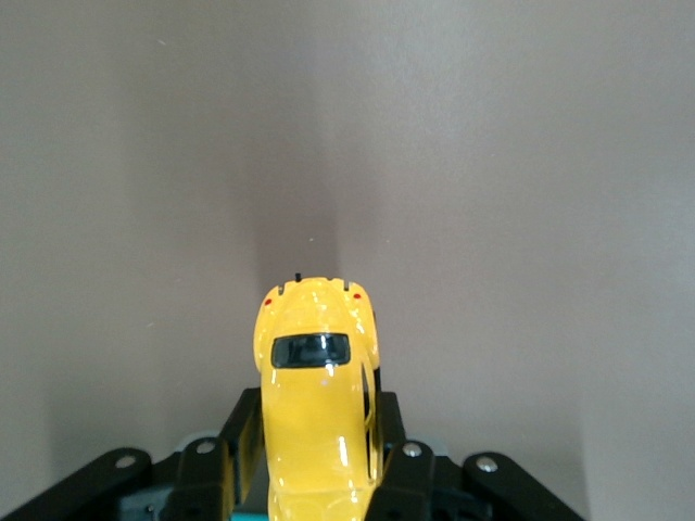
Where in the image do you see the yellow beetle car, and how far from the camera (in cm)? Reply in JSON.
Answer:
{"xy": [316, 396], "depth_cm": 14.2}

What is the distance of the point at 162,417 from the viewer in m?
0.262

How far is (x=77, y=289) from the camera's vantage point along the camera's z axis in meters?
0.256

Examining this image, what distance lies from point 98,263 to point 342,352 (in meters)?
0.189

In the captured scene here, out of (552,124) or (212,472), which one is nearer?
(212,472)

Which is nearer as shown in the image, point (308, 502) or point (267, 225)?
point (308, 502)

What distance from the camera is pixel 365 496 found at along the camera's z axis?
145 mm

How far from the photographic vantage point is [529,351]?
25.1 cm

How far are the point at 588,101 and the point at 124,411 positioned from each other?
335mm

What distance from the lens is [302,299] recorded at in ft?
0.508

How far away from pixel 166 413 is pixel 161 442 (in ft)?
0.065

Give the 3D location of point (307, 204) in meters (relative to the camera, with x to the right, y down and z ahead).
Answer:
(-0.025, -0.034, 0.247)

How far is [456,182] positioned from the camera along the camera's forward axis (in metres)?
0.243

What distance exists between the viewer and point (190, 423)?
0.262 meters

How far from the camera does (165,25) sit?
0.790ft

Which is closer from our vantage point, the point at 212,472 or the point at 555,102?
the point at 212,472

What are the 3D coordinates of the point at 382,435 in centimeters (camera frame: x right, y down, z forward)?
(1.0, 5.2, 12.6)

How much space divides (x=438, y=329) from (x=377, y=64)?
0.158m
